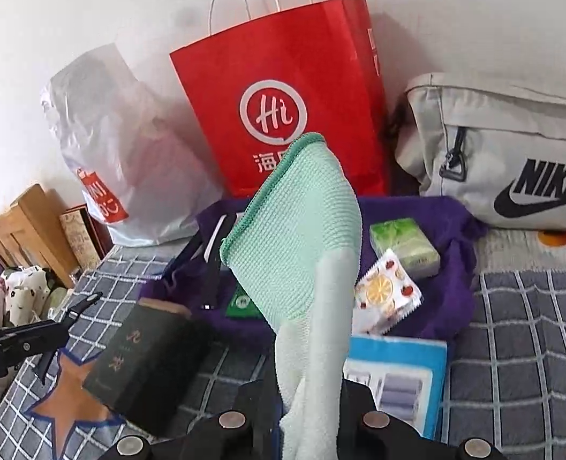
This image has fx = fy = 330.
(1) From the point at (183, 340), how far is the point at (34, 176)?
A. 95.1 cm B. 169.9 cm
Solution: A. 95.1 cm
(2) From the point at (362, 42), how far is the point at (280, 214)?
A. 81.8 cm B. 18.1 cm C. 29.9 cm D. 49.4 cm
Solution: C. 29.9 cm
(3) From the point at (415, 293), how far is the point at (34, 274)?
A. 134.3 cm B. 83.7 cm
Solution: A. 134.3 cm
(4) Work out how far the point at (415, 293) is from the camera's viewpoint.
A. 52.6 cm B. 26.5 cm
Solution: B. 26.5 cm
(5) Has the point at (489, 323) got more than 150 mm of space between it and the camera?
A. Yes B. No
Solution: A. Yes
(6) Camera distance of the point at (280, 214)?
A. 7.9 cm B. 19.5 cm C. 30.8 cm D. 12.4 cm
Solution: D. 12.4 cm
